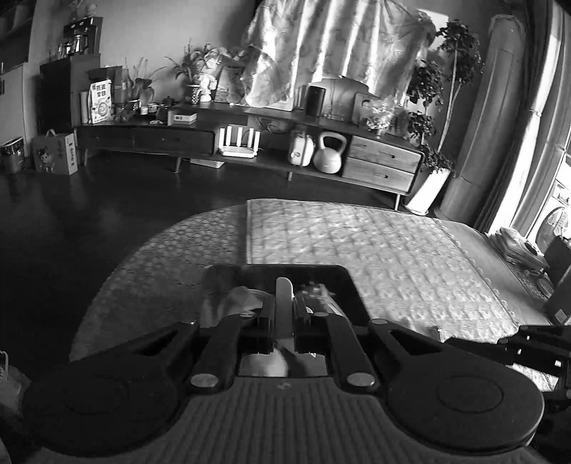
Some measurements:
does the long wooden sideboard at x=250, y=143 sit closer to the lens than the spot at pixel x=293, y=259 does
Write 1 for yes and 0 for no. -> 0
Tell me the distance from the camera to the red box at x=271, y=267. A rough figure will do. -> 0.3 metres.
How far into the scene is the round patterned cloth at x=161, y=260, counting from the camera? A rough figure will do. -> 0.4 metres.
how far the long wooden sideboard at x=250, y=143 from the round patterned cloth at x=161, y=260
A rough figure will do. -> 1.5 metres.
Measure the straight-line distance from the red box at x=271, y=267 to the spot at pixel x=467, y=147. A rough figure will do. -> 2.0 metres.
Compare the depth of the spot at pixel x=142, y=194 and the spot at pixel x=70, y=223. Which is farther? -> The spot at pixel x=142, y=194.
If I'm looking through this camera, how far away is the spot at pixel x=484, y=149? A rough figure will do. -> 1.4 metres.
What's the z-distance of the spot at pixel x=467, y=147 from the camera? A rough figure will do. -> 1.5 metres.
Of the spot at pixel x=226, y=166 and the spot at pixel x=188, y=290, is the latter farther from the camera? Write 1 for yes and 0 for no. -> 0
